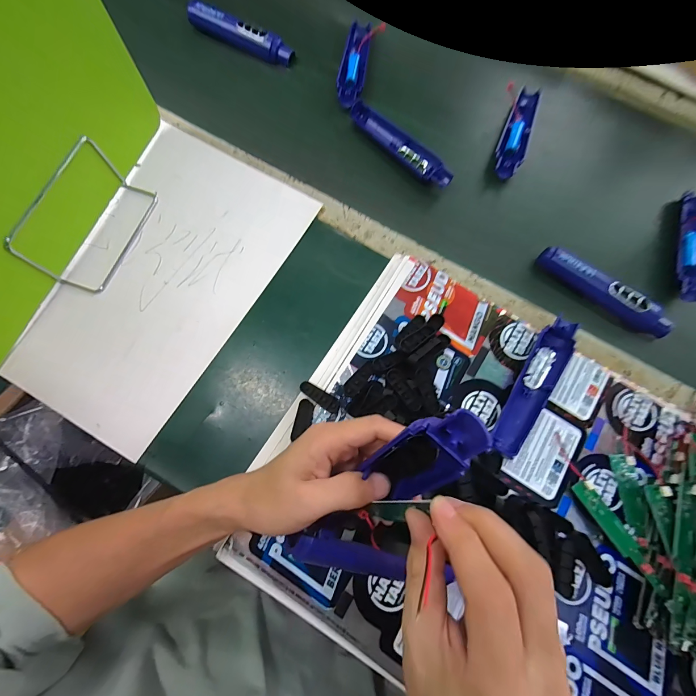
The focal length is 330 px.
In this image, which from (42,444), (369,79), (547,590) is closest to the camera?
(547,590)

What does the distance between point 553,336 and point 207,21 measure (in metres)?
0.67

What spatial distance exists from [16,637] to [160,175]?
47.5 cm

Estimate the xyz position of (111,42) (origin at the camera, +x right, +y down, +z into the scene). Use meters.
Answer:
(-0.255, -0.329, 0.354)

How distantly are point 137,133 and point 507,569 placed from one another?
22.91 inches

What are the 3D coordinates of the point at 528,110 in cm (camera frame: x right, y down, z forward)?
(26.9, -35.4, 49.0)

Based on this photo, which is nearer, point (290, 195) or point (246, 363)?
point (246, 363)

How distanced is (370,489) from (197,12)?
2.304 ft

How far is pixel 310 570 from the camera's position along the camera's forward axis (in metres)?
0.31

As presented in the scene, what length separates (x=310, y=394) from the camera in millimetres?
358

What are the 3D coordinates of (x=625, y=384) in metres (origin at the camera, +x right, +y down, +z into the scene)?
(0.314, 0.041, 0.373)

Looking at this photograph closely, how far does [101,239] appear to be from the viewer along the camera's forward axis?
0.41 meters

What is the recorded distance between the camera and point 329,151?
0.46 m

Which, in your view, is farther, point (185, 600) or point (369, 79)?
point (369, 79)

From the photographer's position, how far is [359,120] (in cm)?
48.0

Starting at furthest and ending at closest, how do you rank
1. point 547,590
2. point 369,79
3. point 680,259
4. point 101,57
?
point 369,79, point 680,259, point 101,57, point 547,590

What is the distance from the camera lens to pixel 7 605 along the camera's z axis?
0.24 metres

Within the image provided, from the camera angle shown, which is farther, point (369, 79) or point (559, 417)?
point (369, 79)

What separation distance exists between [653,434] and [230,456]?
1.501 ft

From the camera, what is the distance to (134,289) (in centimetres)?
38.8

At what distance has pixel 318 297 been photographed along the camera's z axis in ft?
1.31

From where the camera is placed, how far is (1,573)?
0.26 meters

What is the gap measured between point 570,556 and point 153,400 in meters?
0.45
